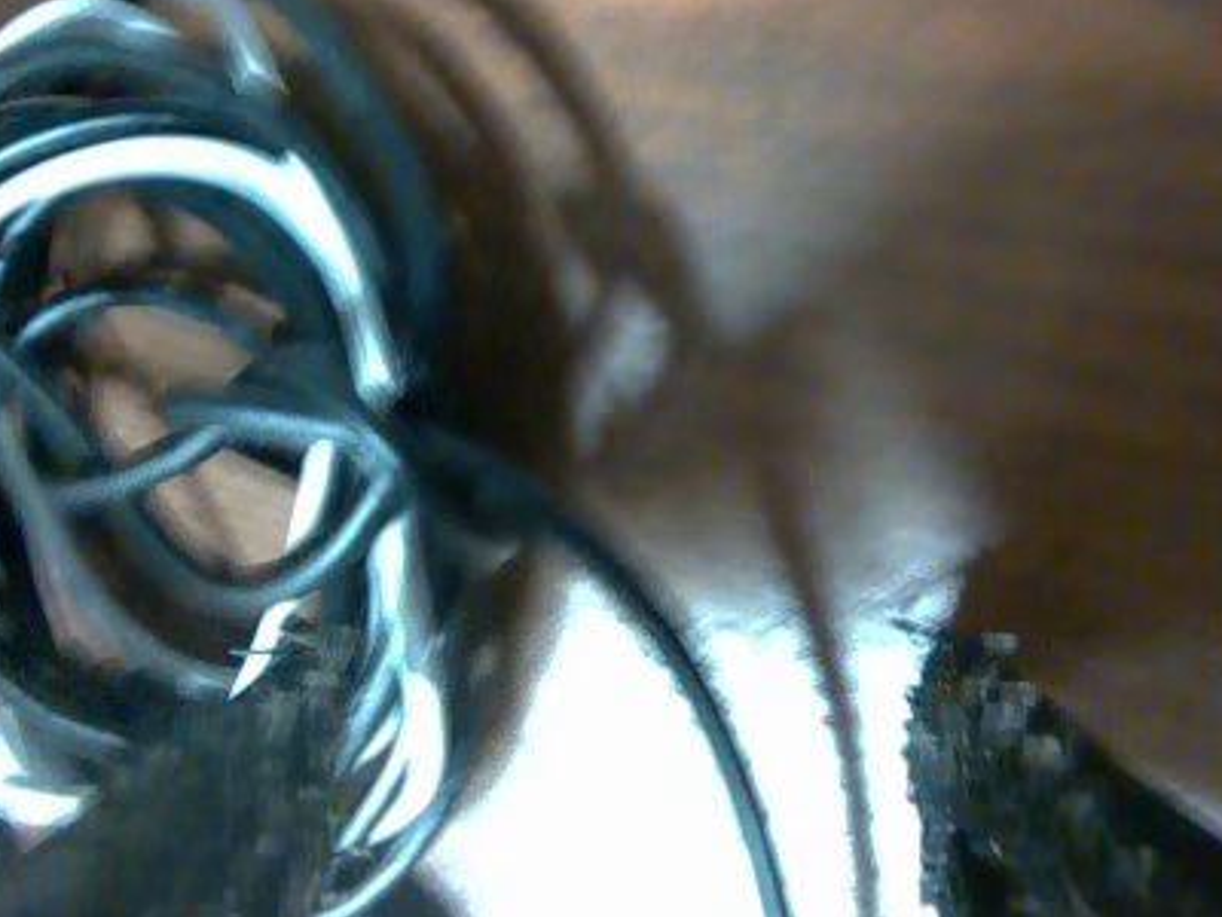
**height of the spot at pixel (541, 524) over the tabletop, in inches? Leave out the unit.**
0.0

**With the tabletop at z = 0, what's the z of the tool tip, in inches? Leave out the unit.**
0.8

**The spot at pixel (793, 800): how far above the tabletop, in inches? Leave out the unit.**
0.0

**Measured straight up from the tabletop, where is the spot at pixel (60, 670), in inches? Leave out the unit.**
0.8

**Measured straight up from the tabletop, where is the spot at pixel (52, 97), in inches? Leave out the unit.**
0.6

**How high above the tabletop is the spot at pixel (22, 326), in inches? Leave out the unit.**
0.6

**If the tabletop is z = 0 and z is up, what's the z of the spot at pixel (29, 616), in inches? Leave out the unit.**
0.8

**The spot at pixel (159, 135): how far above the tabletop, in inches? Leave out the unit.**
0.7

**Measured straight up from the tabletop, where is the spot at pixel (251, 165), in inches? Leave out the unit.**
0.7

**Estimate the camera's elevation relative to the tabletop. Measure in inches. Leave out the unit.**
3.8

